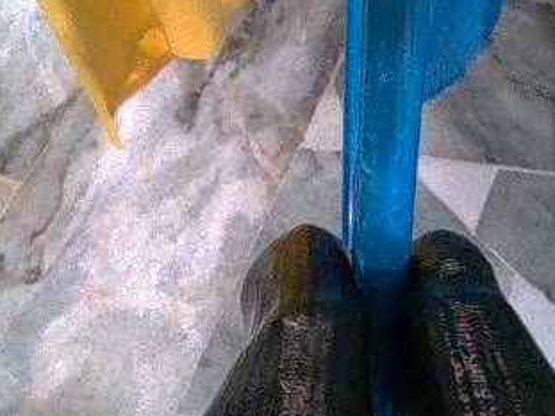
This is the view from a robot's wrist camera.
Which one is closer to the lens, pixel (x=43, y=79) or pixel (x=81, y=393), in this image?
Pixel (x=81, y=393).
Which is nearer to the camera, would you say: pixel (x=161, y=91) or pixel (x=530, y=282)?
Pixel (x=530, y=282).
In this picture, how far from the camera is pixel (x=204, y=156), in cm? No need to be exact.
92 centimetres.
